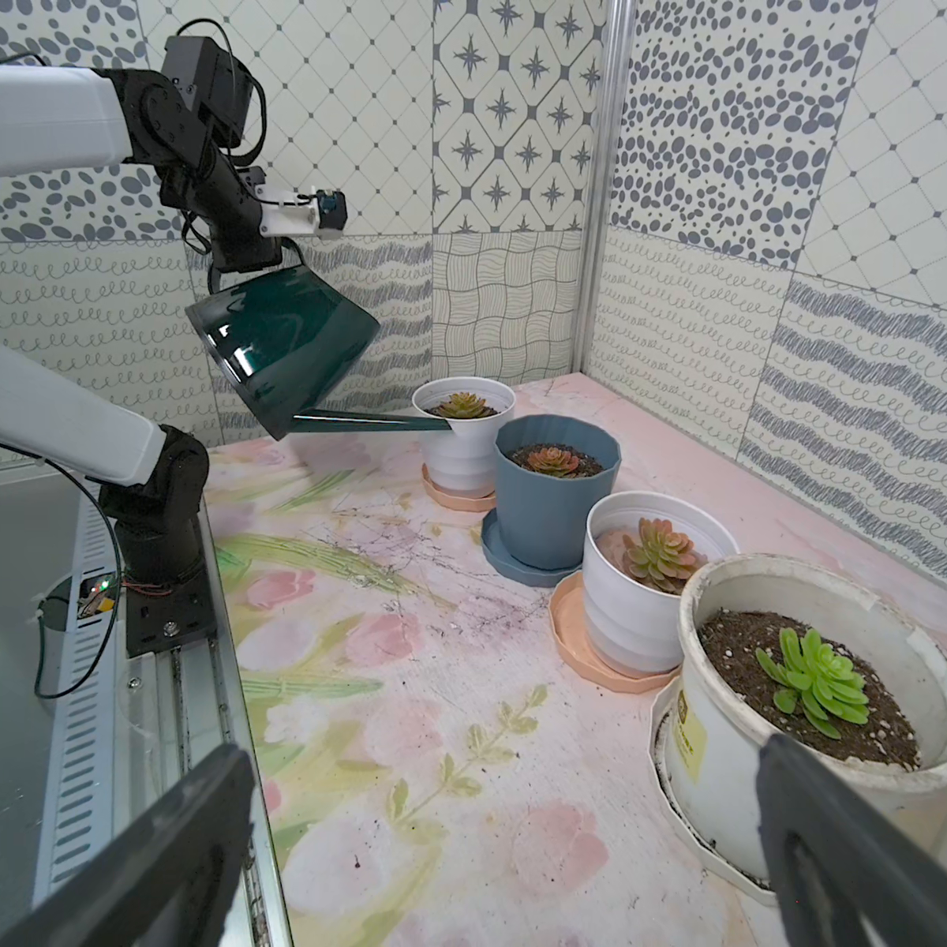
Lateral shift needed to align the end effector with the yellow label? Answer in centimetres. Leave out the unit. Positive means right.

+12.8

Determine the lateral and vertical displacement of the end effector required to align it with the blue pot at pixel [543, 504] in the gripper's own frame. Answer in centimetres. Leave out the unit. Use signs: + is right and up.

+4.2, -18.3

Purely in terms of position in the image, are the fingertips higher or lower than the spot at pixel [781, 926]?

higher

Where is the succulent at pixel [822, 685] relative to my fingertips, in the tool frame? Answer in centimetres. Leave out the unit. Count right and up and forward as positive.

+19.8, -17.1, +17.3

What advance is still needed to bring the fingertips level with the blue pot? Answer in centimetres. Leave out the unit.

39.4

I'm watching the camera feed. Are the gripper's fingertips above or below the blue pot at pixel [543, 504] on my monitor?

below

